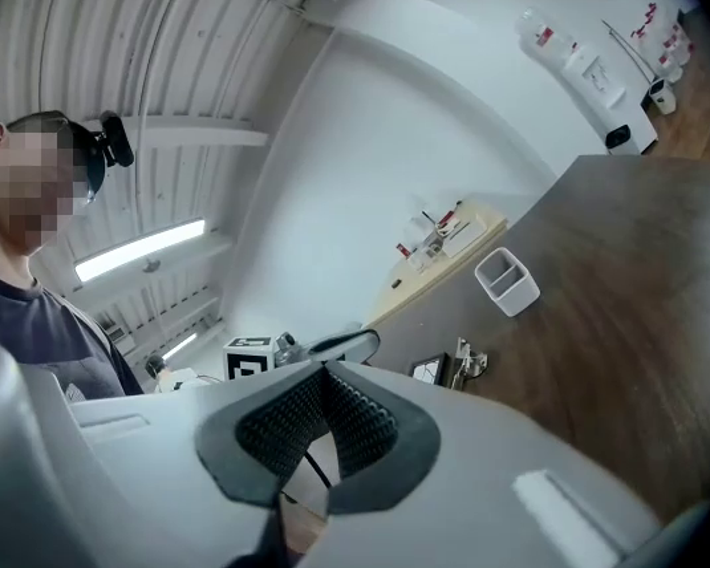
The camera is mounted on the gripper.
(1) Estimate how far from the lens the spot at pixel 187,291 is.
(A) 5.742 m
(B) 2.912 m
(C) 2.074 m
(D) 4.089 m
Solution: (B)
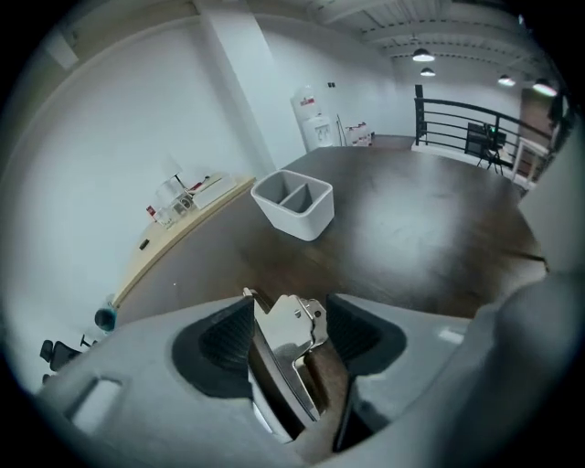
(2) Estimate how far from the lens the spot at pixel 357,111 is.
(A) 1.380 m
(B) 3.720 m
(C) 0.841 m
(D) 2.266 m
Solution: (D)
